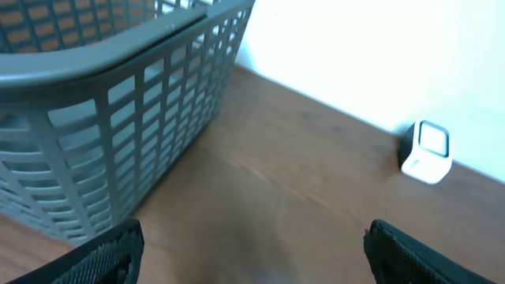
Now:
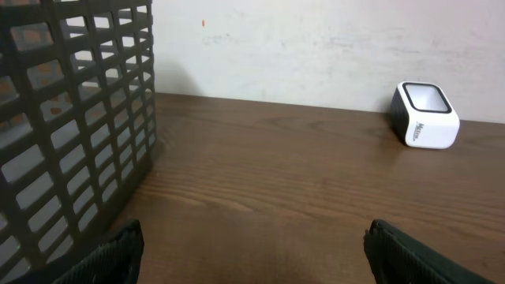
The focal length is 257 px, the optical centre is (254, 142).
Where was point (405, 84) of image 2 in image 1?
[423, 122]
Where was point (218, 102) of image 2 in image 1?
[266, 83]
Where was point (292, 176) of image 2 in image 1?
[305, 166]
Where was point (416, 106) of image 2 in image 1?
[421, 143]
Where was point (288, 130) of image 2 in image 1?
[314, 127]
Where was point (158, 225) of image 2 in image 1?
[207, 171]
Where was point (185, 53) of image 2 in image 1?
[252, 32]
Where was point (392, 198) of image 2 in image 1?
[370, 206]
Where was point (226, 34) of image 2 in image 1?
[292, 29]
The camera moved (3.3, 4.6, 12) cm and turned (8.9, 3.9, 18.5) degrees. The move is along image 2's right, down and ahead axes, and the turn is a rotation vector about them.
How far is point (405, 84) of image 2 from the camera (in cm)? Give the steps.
Same point in image 1: (423, 122)
Lens distortion: small
With the camera's turn undone = (423, 122) rotated by (-8.9, -3.9, -18.5) degrees = (389, 114)
Shift in y = 114 - 84 = 30 px
Pixels from centre = 114 - 142 = -28 px
Depth = (focal length * move down - pixels from centre * move ahead) / shift = (257 * 4.6 - (-28) * 12) / 30 = (1182.2 - (-336)) / 30 = 1518.2 / 30 = 50.6 cm
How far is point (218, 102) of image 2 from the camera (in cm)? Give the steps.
Same point in image 1: (266, 83)
Lens distortion: small
With the camera's turn undone = (266, 83) rotated by (-8.9, -3.9, -18.5) degrees = (236, 125)
Shift in y = 125 - 102 = 23 px
Pixels from centre = 125 - 142 = -17 px
Depth = (focal length * move down - pixels from centre * move ahead) / shift = (257 * 4.6 - (-17) * 12) / 23 = (1182.2 - (-204)) / 23 = 1386.2 / 23 = 60.3 cm
